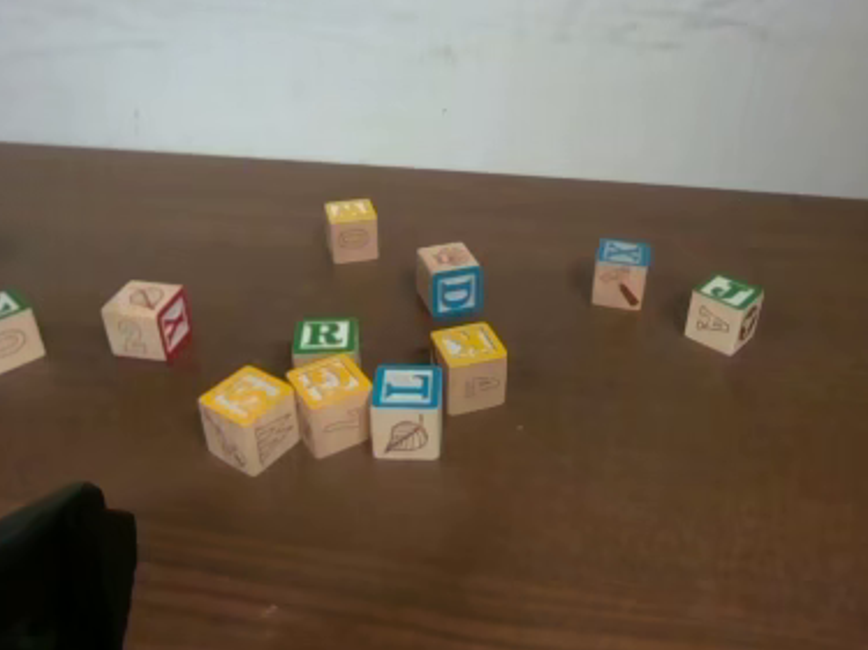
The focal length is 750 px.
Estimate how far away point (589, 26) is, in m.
0.577
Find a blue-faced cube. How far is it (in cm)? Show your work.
Pixel: (408, 385)
Edge pixels: (406, 366), (406, 459)
Size in the image = 459 - 366 = 93 px
Physical size ≈ 4.2 cm
Distance = focal length · physical size / size in the image = 750 · 4.2 / 93 = 33.9 cm
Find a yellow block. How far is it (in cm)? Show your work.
Pixel: (248, 394)
Edge pixels: (221, 413), (275, 377)
Size in the image = √((275 - 221)² + (413 - 377)²) = 65 px
Physical size ≈ 2.8 cm
Distance = focal length · physical size / size in the image = 750 · 2.8 / 65 = 32.3 cm
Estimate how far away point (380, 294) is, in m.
0.467
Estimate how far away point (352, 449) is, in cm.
34.8
